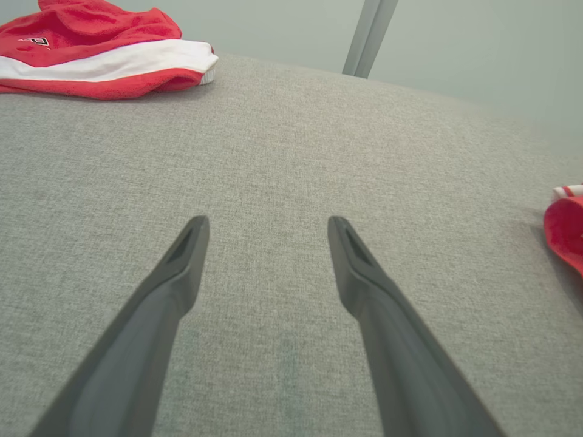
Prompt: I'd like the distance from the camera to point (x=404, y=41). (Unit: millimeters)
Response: 702 millimeters

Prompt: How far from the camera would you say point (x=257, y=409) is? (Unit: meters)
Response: 0.132 meters

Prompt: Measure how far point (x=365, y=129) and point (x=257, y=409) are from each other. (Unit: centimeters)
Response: 24.9 centimeters

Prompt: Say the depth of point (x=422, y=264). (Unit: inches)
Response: 7.7 inches

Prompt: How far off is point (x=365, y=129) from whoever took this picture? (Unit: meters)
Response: 0.291 meters

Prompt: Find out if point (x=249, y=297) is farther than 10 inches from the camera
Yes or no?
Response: no

